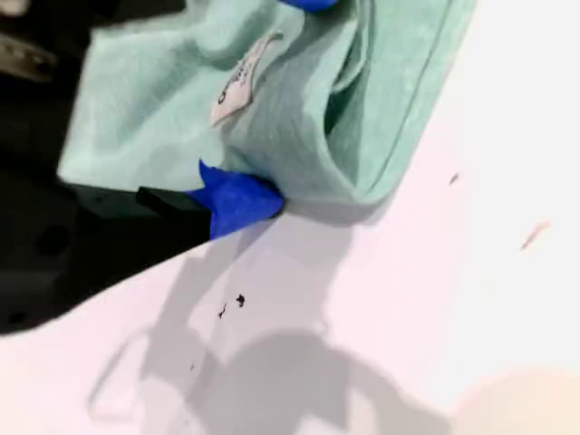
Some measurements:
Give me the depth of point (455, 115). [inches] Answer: 4.4
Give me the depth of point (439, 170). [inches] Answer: 4.3
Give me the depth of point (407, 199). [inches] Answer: 4.3
